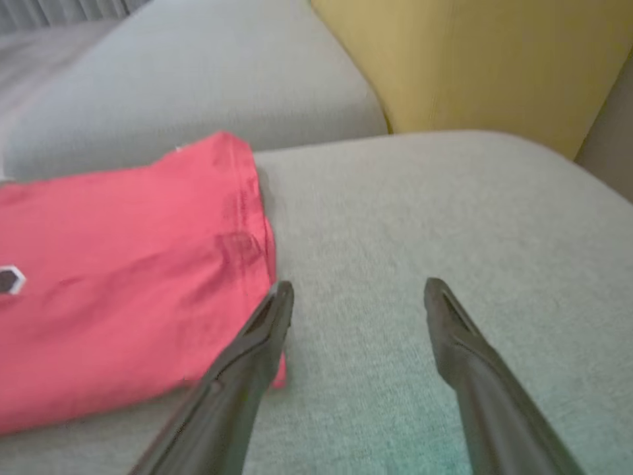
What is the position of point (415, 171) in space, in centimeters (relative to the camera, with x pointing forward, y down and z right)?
(27.5, -5.6, 8.5)

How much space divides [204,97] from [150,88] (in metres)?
0.09

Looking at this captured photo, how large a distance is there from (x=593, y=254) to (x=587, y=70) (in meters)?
0.36

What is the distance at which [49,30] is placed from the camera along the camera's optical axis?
2698mm

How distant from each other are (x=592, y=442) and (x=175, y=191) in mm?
289

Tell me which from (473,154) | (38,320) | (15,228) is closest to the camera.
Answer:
(38,320)

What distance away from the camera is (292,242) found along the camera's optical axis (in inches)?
8.34

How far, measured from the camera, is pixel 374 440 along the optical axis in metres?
0.12

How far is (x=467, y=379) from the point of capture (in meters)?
0.07

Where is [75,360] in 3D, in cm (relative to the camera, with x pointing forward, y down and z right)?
(15.1, 5.5, -10.8)

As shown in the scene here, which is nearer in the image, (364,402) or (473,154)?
(364,402)

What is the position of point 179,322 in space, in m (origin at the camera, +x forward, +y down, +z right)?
(0.156, 0.040, -0.063)

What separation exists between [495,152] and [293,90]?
0.31 metres

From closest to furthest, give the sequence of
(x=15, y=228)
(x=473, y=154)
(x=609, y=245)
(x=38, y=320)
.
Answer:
(x=38, y=320) < (x=609, y=245) < (x=15, y=228) < (x=473, y=154)

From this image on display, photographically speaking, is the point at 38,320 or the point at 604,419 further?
the point at 38,320

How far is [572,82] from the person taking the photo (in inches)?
16.20

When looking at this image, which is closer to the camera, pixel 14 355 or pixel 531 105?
pixel 14 355

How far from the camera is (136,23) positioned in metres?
0.84

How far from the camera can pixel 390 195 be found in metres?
0.25

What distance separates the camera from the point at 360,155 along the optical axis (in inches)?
11.84

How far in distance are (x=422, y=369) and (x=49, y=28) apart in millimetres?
3720

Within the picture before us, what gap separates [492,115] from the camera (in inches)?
17.00

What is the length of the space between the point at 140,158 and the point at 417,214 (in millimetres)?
400
